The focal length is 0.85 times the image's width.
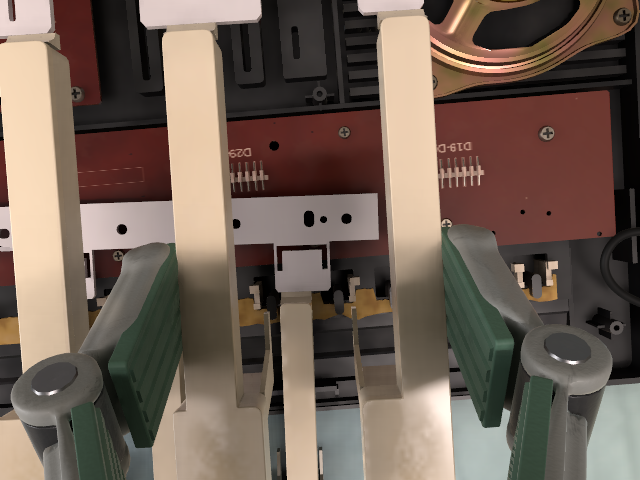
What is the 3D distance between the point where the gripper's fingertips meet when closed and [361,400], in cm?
3.0

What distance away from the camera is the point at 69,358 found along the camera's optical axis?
0.333ft

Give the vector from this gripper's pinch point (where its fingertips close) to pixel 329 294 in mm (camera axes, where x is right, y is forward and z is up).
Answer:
(6, 116, -11)

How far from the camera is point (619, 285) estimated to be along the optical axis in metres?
0.252

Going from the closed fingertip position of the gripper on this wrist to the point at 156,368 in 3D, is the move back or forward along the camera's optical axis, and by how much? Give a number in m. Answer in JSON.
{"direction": "back", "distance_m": 0.018}

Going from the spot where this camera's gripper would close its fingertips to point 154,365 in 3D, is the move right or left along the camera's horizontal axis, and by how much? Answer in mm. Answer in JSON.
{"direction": "left", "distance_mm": 33}

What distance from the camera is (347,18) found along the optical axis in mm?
244

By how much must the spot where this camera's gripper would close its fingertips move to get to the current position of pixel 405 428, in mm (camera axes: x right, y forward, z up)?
(23, 0, -33)

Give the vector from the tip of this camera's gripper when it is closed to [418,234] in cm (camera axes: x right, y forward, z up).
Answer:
(2.6, -0.1, 1.5)

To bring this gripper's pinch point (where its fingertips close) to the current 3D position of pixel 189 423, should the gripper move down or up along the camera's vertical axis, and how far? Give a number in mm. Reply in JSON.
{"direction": "down", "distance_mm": 32}

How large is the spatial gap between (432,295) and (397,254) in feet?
0.044

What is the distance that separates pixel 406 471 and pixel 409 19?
112mm

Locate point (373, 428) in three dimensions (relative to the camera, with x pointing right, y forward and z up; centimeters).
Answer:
(1.3, 13.5, -4.7)

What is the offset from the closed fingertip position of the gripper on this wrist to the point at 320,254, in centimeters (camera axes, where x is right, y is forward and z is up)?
(0.2, 9.0, 0.8)

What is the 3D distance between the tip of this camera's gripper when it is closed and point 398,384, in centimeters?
3.4

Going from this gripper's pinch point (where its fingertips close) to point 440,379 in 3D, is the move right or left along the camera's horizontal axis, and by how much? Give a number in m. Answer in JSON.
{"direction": "right", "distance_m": 0.032}

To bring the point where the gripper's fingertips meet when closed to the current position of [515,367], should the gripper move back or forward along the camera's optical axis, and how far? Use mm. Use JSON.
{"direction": "back", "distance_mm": 26}

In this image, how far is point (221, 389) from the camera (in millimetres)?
135

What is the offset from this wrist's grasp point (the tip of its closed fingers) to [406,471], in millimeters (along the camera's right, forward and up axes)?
(24, 0, -44)
